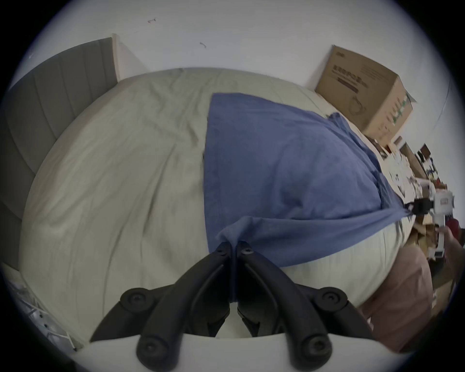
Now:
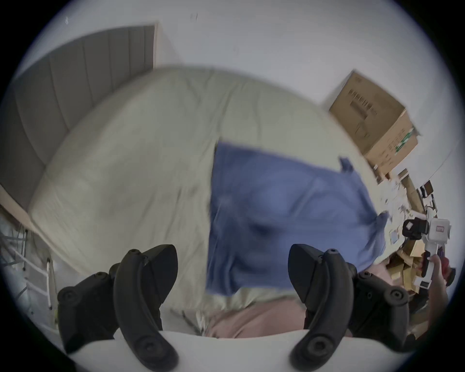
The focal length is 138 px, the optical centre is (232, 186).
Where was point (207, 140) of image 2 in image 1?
[178, 149]
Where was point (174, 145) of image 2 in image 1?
[131, 168]
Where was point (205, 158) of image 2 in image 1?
[177, 181]
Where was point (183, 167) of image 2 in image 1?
[146, 203]
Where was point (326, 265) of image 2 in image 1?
on the gripper
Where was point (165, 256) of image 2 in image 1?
on the gripper
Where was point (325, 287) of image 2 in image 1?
on the gripper
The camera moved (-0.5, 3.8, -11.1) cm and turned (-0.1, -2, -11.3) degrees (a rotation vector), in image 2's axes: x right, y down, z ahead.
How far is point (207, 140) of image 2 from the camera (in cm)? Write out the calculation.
Match in image 1: (178, 149)
Lens distortion: too large to triangulate
Depth ≈ 31.8 cm
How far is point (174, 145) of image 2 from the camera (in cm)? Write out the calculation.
Match in image 1: (131, 168)
Lens distortion: too large to triangulate
Depth ≈ 28.8 cm
